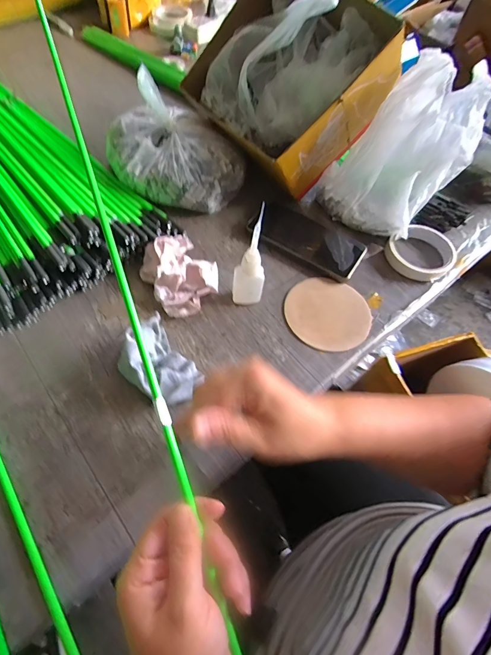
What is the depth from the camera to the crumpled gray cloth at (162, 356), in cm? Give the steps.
Opposite edges: (128, 327), (183, 403)
Actual span parallel to the image plane ≈ 10.1 cm
Span in pixels = √((183 - 128)² + (403 - 327)²) = 94 px
Focal length ≈ 340 px
Depth = focal length × actual span / span in pixels = 340 × 10.1 / 94 = 36.5 cm
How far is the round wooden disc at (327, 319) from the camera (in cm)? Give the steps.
Opposite edges: (283, 315), (372, 315)
Actual span parallel to the image plane ≈ 11.3 cm
Span in pixels = 372 - 283 = 89 px
Depth = focal length × actual span / span in pixels = 340 × 11.3 / 89 = 43.2 cm
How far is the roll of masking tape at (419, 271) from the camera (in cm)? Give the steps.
Opposite edges: (384, 254), (457, 254)
Actual span parallel to the image plane ≈ 10.2 cm
Span in pixels = 457 - 384 = 73 px
Depth = focal length × actual span / span in pixels = 340 × 10.2 / 73 = 47.5 cm
